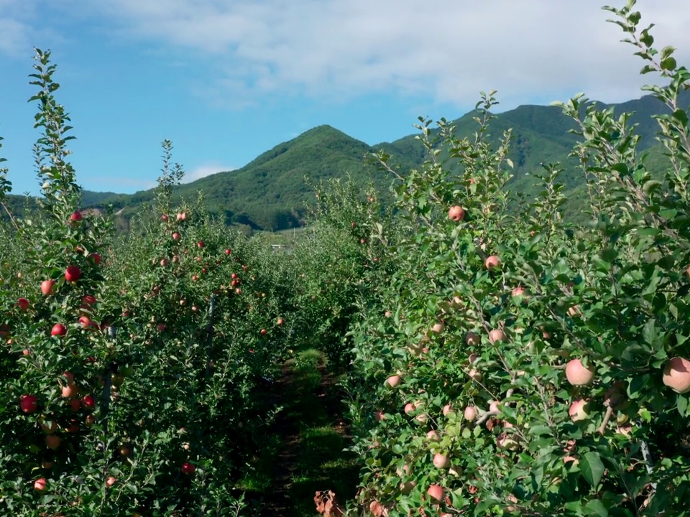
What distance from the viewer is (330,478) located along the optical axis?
7464 mm

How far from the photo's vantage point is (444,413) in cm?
369

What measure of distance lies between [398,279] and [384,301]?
49.4 inches

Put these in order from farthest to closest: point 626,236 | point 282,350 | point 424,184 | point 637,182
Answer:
point 282,350 → point 424,184 → point 626,236 → point 637,182

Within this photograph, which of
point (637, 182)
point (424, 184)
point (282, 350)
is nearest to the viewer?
point (637, 182)

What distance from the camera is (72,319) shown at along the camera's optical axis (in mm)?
4372

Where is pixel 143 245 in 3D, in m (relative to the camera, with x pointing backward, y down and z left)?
(-9.07, -0.19, 3.06)

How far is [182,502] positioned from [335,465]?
270 centimetres

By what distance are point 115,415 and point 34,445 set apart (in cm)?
52

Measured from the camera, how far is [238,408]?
7360 millimetres

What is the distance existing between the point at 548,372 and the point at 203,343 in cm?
671

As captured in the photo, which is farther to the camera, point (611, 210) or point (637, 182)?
point (611, 210)

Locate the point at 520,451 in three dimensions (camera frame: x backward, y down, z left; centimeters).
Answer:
(-286, 98, -89)

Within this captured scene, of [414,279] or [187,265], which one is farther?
[187,265]

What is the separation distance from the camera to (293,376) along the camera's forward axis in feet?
42.8

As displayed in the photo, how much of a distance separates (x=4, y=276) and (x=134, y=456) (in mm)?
2000

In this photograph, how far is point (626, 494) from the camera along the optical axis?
1731 millimetres

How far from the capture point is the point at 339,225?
40.3 ft

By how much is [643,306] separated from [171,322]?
262 inches

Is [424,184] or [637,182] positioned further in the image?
[424,184]

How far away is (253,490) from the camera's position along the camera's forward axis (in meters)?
7.23

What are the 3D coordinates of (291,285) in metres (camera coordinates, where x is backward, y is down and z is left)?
(-14.95, 0.69, 1.36)

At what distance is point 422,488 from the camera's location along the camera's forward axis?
10.9 feet
